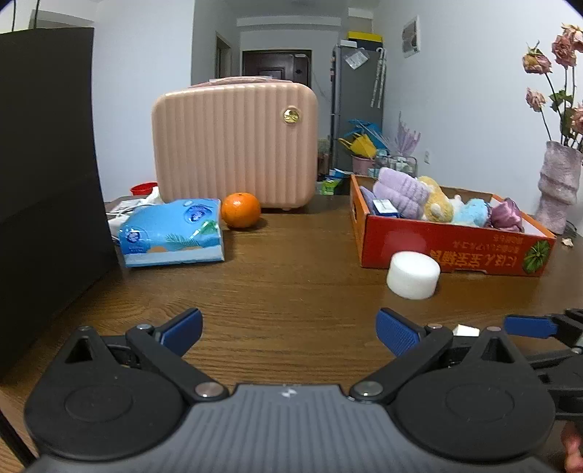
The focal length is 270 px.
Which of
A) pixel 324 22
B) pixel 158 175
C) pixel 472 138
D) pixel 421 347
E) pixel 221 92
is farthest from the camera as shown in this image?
pixel 324 22

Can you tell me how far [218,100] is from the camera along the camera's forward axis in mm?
401

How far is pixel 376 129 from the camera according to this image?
234.3cm

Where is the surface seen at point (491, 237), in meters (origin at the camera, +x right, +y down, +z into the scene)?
(0.261, -0.008, 0.282)

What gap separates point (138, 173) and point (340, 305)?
2.976m

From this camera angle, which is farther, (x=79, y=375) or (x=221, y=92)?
(x=221, y=92)

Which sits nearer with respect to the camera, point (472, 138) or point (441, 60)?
point (472, 138)

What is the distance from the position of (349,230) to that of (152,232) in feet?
0.972

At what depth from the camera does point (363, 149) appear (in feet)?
8.110

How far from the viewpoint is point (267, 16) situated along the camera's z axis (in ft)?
10.602

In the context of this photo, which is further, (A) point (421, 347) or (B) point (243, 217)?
(B) point (243, 217)

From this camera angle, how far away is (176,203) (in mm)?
348

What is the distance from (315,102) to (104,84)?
304.7 centimetres

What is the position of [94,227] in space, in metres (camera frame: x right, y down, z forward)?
(-0.242, -0.020, 0.273)

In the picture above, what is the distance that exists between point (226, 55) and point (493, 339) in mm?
4300

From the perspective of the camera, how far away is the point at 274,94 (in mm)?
399

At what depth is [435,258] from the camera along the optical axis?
12.20 inches

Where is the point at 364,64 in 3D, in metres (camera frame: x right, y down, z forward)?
(0.808, -1.945, 2.423)

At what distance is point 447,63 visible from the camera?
1.222m

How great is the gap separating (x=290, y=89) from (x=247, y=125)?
3.73 inches

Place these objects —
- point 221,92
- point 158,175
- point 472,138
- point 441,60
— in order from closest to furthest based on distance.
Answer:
point 221,92
point 158,175
point 472,138
point 441,60

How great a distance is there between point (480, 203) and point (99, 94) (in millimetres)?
3372

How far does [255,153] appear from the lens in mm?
444
